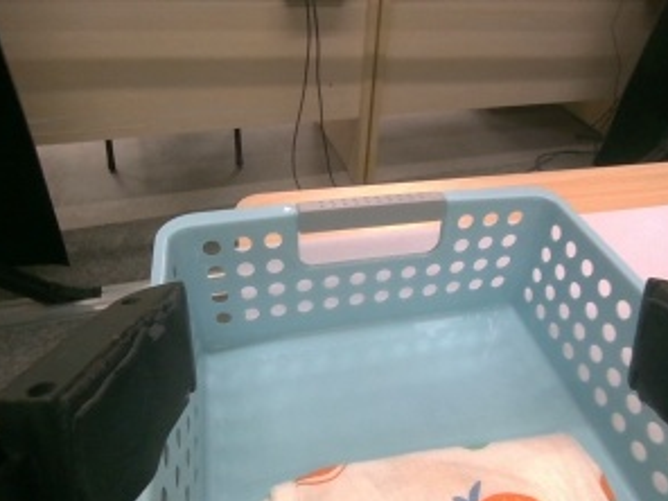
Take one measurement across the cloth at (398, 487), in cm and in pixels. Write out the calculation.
True span ≈ 14.3 cm
Edge pixels: (274, 487), (608, 487)
Span in pixels = 608 − 274 = 334 px
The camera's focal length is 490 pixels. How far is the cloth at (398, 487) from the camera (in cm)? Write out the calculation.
Depth = focal length × true span / span in pixels = 490 × 14.3 / 334 = 21.0 cm
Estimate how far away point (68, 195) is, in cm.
145.4
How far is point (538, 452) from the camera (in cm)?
22.4
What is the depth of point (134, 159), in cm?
162.7
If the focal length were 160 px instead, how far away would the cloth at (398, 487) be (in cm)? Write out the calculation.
Depth = focal length × true span / span in pixels = 160 × 14.3 / 334 = 6.9 cm
